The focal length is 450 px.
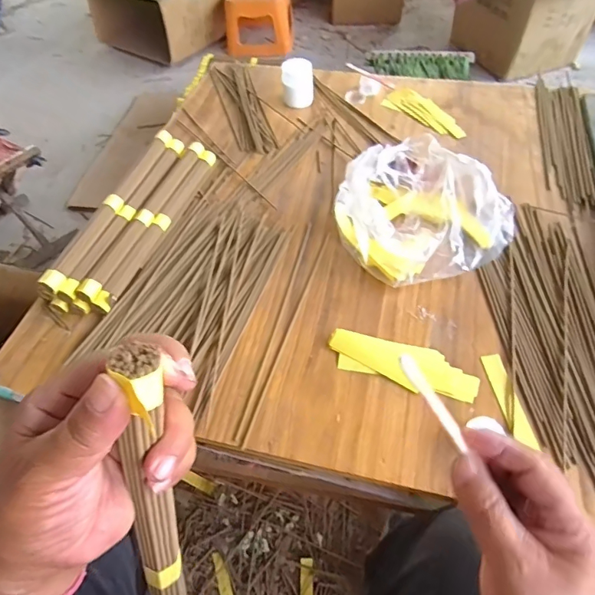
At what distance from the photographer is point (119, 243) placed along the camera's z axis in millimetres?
581

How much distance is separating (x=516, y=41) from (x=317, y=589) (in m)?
1.735

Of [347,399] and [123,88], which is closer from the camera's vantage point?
[347,399]

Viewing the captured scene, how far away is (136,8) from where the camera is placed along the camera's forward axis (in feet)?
5.628

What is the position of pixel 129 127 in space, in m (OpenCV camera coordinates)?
(-0.567, -0.575, 1.509)

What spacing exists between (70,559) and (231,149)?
658 millimetres

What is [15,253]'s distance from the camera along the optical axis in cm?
121.8

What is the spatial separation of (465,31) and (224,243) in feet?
5.353

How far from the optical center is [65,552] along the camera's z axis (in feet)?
0.642

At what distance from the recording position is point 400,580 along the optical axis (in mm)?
391

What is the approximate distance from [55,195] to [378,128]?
3.588ft

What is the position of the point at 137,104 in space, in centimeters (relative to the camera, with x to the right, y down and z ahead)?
(-57.7, -69.6, 160.7)

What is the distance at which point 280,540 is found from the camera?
2.555 feet

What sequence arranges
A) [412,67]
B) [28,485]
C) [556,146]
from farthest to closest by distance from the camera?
[412,67]
[556,146]
[28,485]

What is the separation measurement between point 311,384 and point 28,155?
0.983m

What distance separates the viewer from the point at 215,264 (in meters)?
0.587

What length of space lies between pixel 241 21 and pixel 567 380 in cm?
181.9

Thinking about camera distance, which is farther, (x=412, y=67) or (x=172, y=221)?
(x=412, y=67)

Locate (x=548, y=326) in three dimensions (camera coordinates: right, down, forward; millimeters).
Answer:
(288, 33, 511)

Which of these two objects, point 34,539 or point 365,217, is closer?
point 34,539

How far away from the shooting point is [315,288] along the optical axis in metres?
0.571

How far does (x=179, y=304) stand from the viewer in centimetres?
55.1

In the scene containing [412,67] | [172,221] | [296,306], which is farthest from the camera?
[412,67]
